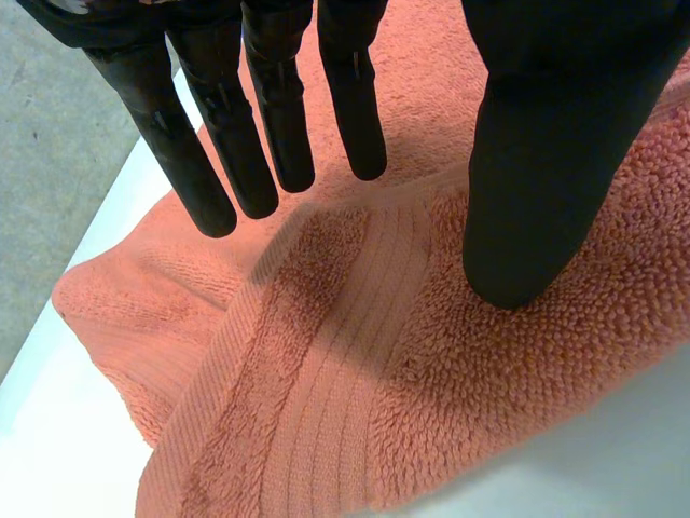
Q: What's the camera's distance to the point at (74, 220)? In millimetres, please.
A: ~557 millimetres
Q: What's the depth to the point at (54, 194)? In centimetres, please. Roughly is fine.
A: ~54 centimetres
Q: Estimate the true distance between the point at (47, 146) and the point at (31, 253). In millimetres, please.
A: ~136 millimetres
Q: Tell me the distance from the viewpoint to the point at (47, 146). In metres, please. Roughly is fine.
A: ~0.53 metres
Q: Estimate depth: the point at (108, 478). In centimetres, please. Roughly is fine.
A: ~28 centimetres
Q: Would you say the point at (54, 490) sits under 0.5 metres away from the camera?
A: yes
